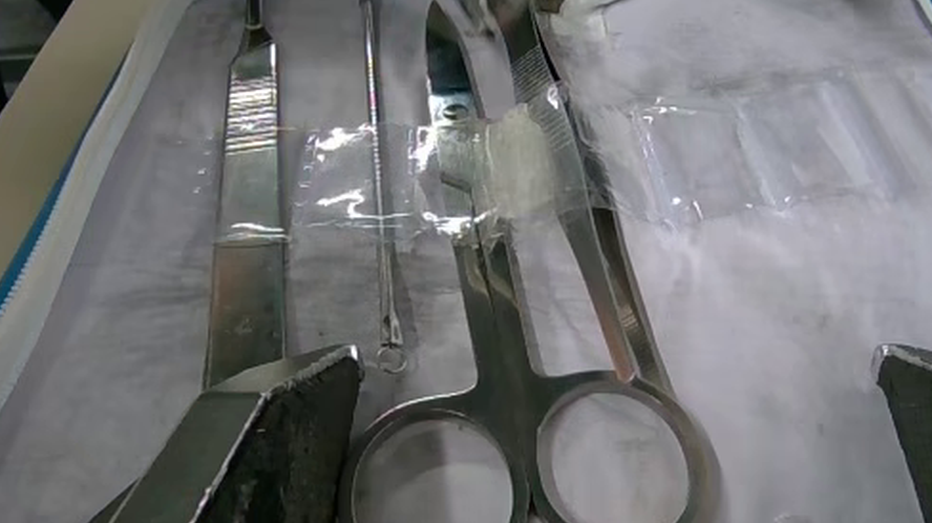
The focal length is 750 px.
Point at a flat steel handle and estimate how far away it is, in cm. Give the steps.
Location: (241, 197)
Edge pixels: (220, 178), (281, 182)
Size in the image = sqrt((281 - 220)^2 + (182 - 178)^2) = 61 px
Actual size: about 1.0 cm
Depth = focal length * actual size / size in the image = 750 * 1.0 / 61 = 12.3 cm
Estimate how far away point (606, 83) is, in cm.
14.0
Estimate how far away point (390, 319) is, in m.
0.107
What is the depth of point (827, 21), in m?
0.153
